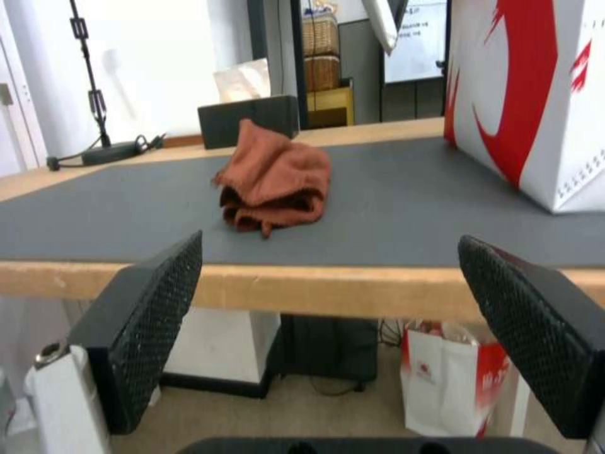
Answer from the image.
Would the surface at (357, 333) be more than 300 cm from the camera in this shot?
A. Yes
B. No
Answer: B.
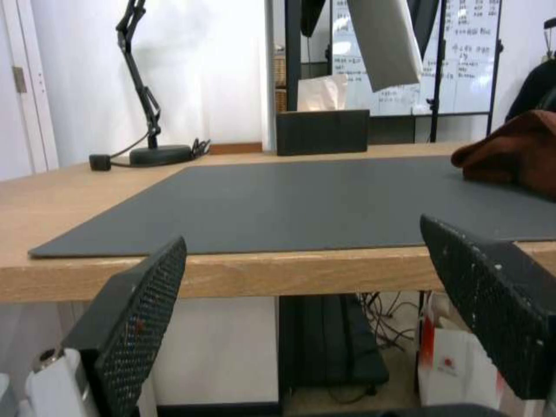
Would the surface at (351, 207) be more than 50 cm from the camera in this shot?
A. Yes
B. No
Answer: B.
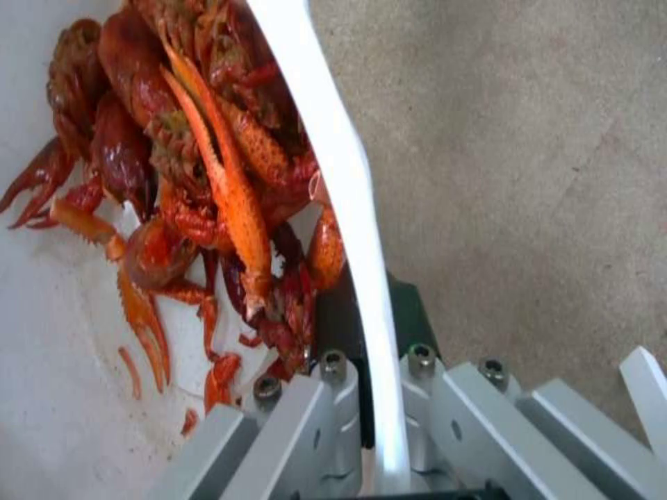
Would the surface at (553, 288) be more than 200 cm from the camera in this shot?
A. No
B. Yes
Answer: A.
